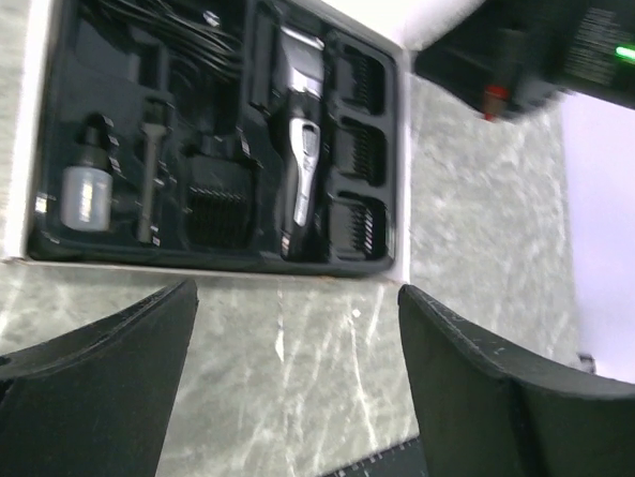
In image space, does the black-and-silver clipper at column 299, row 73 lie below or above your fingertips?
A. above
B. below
A
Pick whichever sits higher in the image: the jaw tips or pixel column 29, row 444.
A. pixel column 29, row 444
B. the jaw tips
B
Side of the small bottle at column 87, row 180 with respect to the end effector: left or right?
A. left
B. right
A
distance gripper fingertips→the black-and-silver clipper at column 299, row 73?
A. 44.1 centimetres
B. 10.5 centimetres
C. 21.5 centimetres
C
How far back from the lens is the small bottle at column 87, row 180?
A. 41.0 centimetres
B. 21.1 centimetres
B
